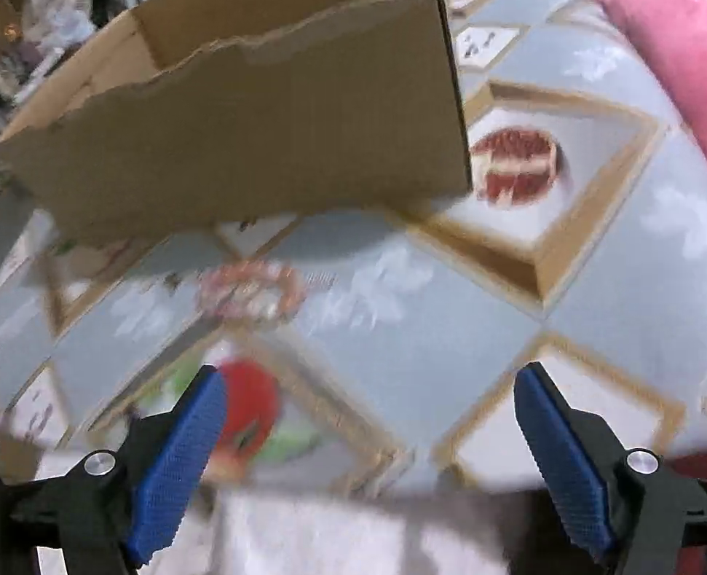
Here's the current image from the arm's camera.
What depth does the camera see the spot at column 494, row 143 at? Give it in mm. Its depth is about 222 millimetres.
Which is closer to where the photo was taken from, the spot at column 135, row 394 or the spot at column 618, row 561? That would be the spot at column 618, row 561.
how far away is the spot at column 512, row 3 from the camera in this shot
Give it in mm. Maybe 297 millimetres.
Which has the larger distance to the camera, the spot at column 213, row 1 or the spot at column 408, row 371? The spot at column 213, row 1, by depth.
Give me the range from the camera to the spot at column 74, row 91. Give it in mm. It's roughly 278 millimetres from the lens.
